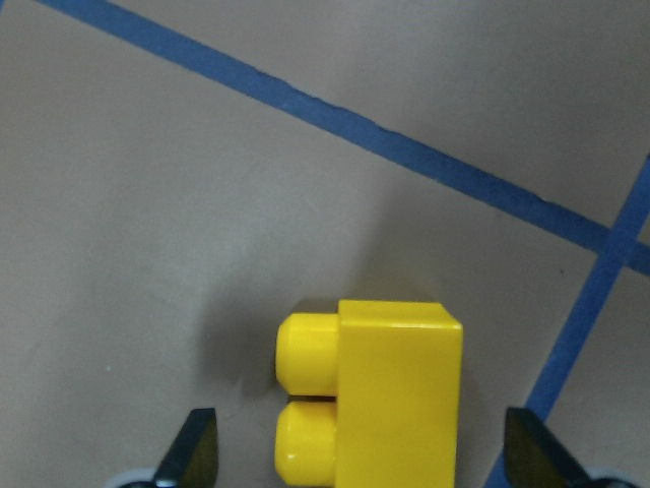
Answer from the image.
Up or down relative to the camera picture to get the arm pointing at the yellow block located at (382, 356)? Move the hand up.
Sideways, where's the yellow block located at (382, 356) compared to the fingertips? Roughly 0.4 centimeters to the right for the yellow block located at (382, 356).
